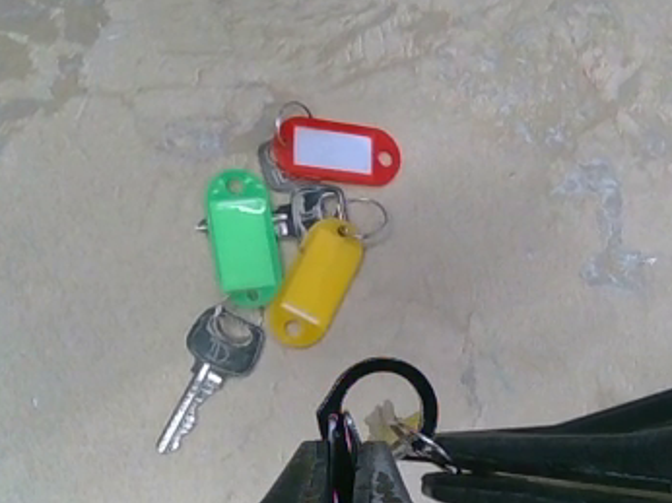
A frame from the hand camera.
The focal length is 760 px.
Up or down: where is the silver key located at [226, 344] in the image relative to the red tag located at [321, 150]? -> down
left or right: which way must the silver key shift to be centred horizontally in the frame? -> right
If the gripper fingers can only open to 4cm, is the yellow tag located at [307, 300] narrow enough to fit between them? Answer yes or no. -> yes
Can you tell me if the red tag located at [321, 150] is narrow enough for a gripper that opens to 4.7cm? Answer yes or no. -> yes
